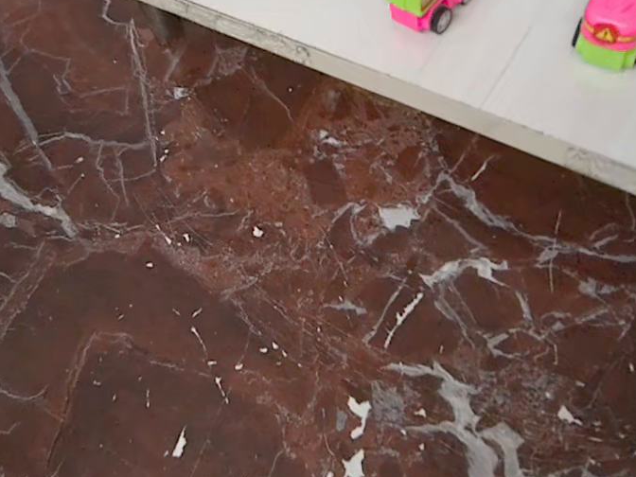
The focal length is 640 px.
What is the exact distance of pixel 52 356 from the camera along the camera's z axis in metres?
0.34

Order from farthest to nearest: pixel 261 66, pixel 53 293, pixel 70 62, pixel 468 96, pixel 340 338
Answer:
pixel 70 62 → pixel 261 66 → pixel 53 293 → pixel 340 338 → pixel 468 96

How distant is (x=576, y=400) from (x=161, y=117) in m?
0.28

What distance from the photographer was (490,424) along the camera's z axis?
30.4 centimetres

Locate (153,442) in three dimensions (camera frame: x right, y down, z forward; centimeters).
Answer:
(-8.2, 9.2, 31.7)

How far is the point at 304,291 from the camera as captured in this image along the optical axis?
1.133ft

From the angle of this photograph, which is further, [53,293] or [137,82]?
[137,82]

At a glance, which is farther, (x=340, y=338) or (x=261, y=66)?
(x=261, y=66)

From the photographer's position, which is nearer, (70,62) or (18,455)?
(18,455)

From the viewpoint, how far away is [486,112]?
30.4cm

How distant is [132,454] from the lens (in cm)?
31.5

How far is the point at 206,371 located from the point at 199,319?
2.8 cm

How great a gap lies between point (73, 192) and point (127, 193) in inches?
1.52

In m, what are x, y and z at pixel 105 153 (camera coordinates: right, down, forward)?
(-0.142, -0.053, 0.408)

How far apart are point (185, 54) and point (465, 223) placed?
8.93 inches

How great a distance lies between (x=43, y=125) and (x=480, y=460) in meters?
0.34

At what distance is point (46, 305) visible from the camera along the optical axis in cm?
36.0

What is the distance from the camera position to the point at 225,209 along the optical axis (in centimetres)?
37.6

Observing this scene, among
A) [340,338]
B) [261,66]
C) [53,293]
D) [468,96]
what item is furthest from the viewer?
[261,66]

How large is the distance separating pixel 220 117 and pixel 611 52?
0.741 ft

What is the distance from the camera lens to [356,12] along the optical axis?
34.5 cm

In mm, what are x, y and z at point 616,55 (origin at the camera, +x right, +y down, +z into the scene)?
(130, -77, 294)

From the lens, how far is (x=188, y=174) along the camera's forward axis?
15.41 inches
